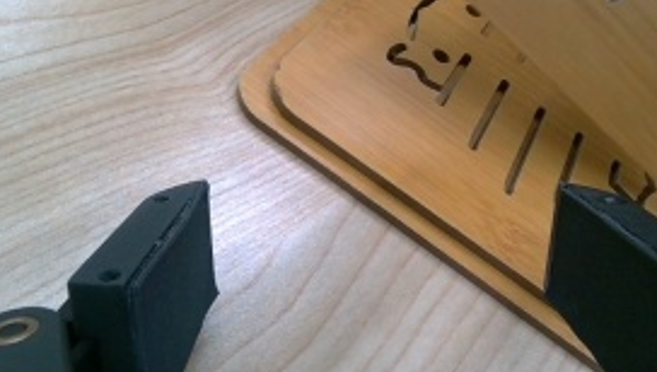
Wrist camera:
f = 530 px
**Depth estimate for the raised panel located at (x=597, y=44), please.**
Approximately 14.5 centimetres.

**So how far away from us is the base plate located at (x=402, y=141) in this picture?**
14.5 centimetres or so.

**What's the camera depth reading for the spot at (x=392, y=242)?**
It's 13.7 centimetres away.

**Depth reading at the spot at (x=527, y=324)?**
It's 13.6 centimetres away.

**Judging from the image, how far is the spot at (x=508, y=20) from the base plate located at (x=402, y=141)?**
The distance is about 4.6 centimetres.

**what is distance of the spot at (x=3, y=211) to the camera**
Somewhere near 11.2 centimetres.

